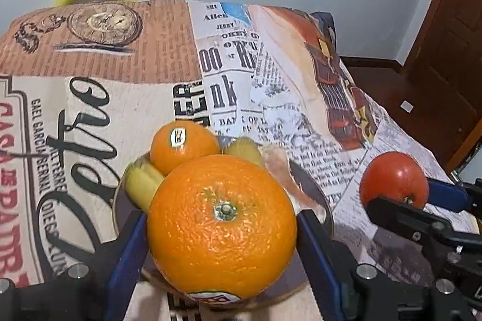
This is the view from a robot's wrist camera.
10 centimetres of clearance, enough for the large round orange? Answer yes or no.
yes

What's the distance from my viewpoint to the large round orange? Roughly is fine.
10 centimetres

